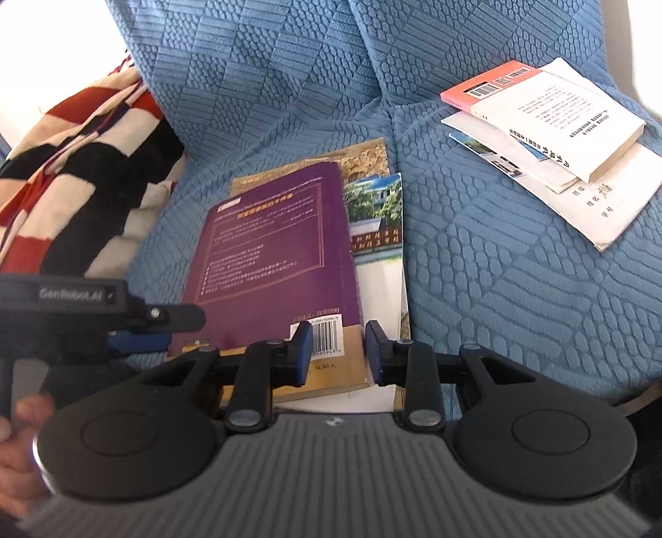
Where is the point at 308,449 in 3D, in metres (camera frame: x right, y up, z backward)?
(-0.005, -0.033, -0.049)

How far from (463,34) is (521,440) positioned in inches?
15.02

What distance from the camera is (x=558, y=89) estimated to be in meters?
0.232

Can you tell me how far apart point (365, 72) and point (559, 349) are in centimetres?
34.1

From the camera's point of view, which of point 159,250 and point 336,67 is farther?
point 159,250

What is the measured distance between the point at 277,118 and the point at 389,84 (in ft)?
0.523

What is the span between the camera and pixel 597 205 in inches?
7.22

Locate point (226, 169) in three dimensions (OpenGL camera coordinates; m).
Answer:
(-0.169, 0.151, -0.436)

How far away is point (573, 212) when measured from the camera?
19.2 cm

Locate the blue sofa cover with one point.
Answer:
(476,257)

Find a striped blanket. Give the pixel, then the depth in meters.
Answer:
[79,174], 0.321 meters

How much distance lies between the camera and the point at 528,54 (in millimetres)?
258

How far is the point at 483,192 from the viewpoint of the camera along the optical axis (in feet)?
0.809

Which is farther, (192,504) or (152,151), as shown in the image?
(152,151)

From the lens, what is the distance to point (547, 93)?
9.39 inches

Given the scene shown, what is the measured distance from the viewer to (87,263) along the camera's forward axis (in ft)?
1.079

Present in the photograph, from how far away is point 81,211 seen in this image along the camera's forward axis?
0.327 meters

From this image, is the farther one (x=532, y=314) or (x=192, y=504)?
(x=532, y=314)

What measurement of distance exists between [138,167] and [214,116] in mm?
158
